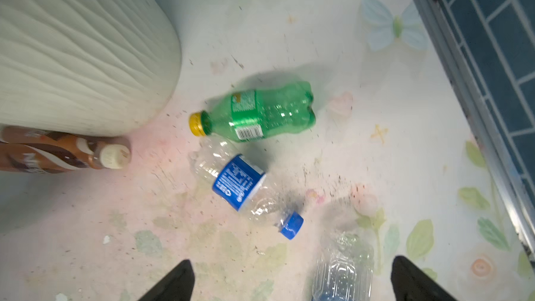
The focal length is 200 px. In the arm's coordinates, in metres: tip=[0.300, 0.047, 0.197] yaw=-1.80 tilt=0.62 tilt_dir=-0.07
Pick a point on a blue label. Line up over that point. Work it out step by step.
Blue label: at (241, 178)
Spot straight below the gripper: (302, 215)
Offset right in the picture ≈ -0.070 m
Offset up in the picture ≈ 0.043 m
Picture right, in the arm's axes = (cos(yaw), sin(yaw)) = (cos(-1.80), sin(-1.80)) = (-0.227, -0.974)
Picture up, in the arm's axes = (-sin(yaw), cos(yaw)) = (0.974, -0.227)
Move = offset right · picture right + offset up · picture up = -0.070 · (-0.227, -0.974) + 0.043 · (0.974, -0.227) = (0.058, 0.058) m
New position = tip + move = (0.300, 0.047) + (0.058, 0.058) = (0.358, 0.105) m
Distance to move = √(0.058² + 0.058²) = 0.082 m
Already lined up (within 0.02 m)? 0.082 ≥ 0.02, so no
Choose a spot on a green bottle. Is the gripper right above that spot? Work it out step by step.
Green bottle: at (252, 114)
Spot straight below the gripper: (302, 215)
Offset right in the picture ≈ -0.056 m
Offset up in the picture ≈ 0.114 m
Picture right, in the arm's axes = (cos(yaw), sin(yaw)) = (cos(-1.80), sin(-1.80)) = (-0.227, -0.974)
Picture up, in the arm's axes = (-sin(yaw), cos(yaw)) = (0.974, -0.227)
Move = offset right · picture right + offset up · picture up = -0.056 · (-0.227, -0.974) + 0.114 · (0.974, -0.227) = (0.124, 0.029) m
New position = tip + move = (0.300, 0.047) + (0.124, 0.029) = (0.424, 0.076) m
Distance to move = √(0.124² + 0.029²) = 0.127 m
Lined up (within 0.02 m)? 0.127 ≥ 0.02, so no
